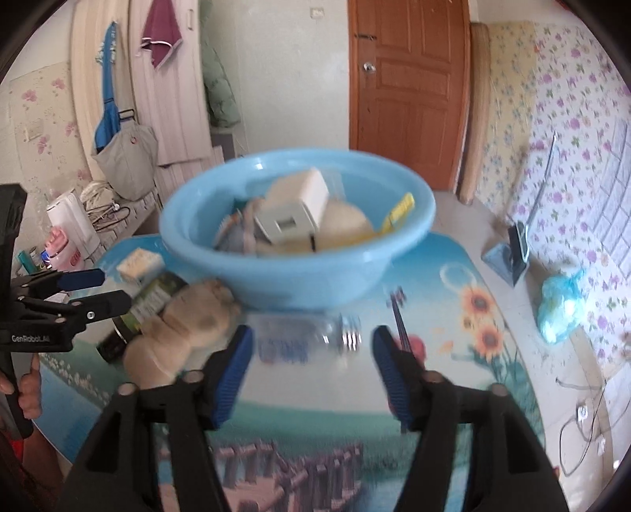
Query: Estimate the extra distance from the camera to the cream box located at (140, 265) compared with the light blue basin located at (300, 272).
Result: 12.5 cm
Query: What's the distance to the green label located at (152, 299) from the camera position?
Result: 20.2 cm
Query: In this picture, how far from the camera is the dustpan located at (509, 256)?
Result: 102.4 cm
